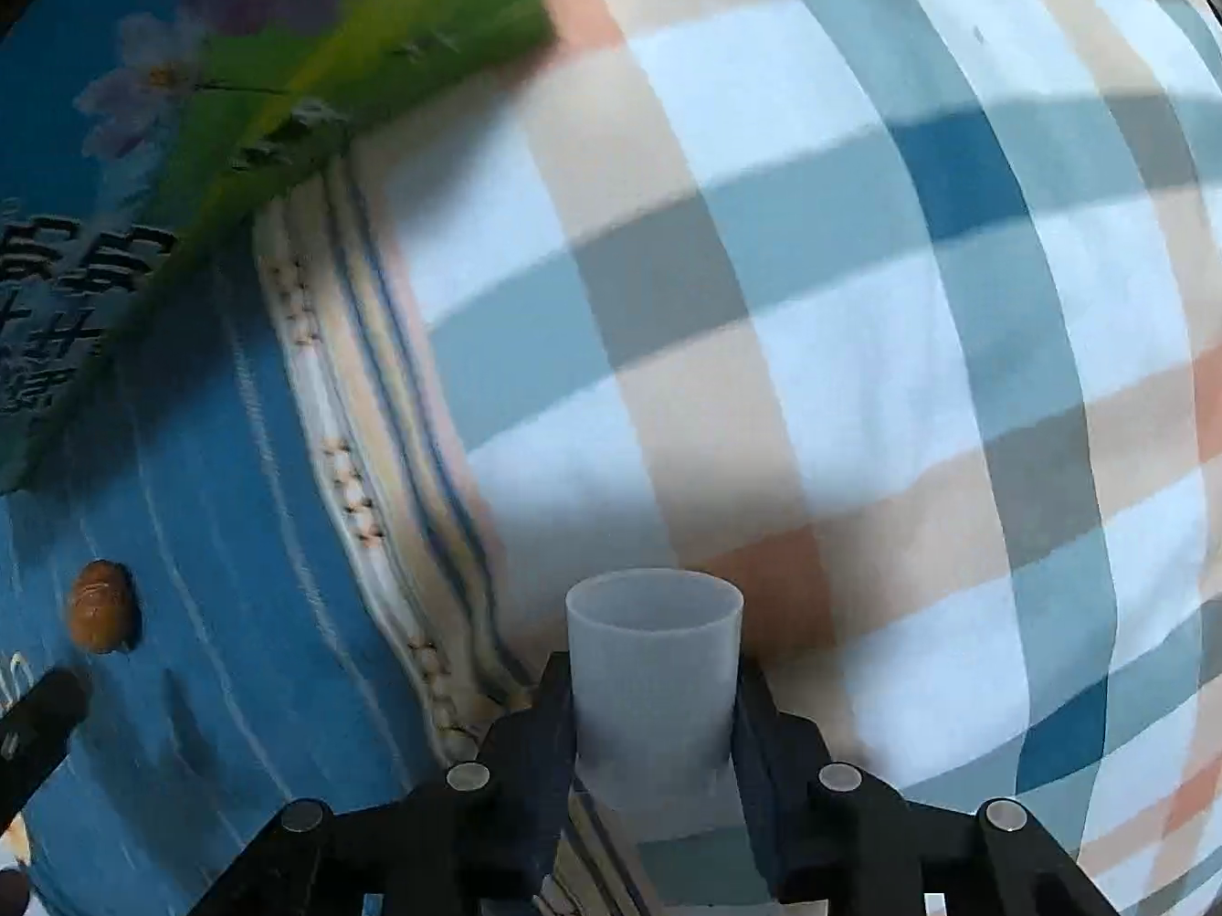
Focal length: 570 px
Side to side, the width of the translucent white plastic cup at pixel x=653, y=636 is about 30 millimeters.
By my estimate, the plaid sheet at pixel x=881, y=269 is 101 millimeters from the camera.
